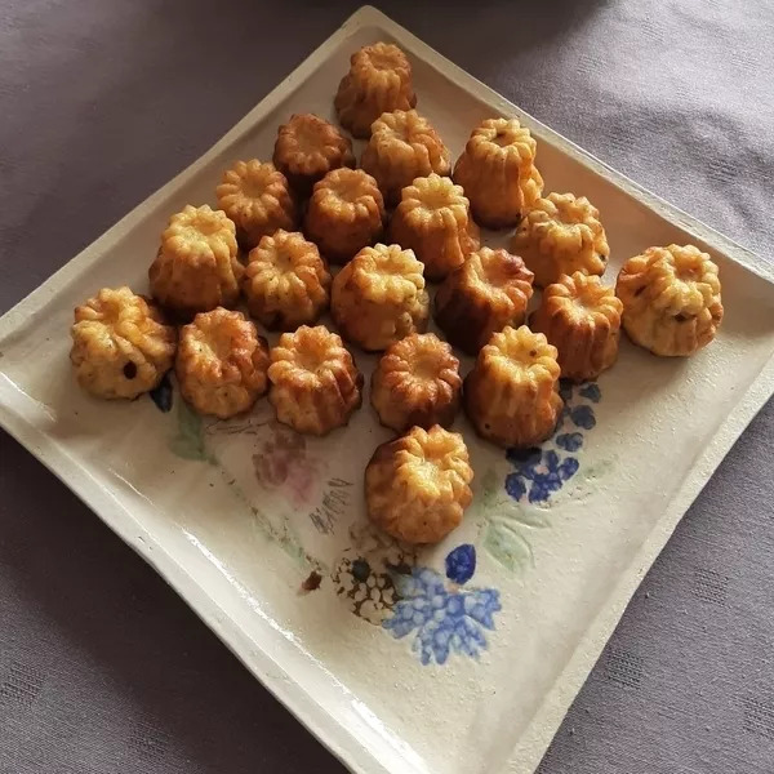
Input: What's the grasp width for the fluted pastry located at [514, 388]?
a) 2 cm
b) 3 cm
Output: b)
